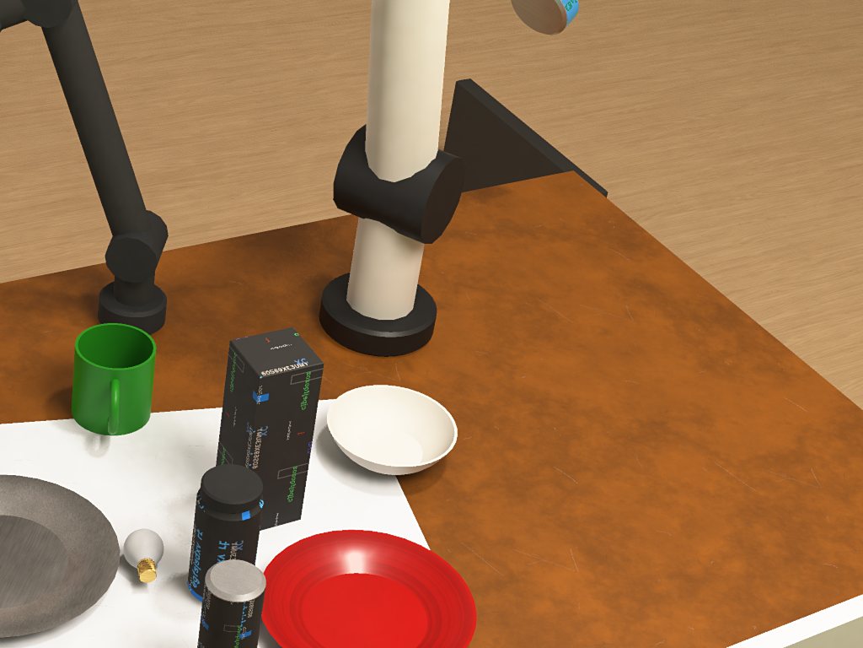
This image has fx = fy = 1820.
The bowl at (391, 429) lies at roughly 2.00 metres from the camera.
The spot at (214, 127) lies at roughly 3.85 metres from the camera.
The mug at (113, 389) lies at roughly 1.87 metres from the camera.
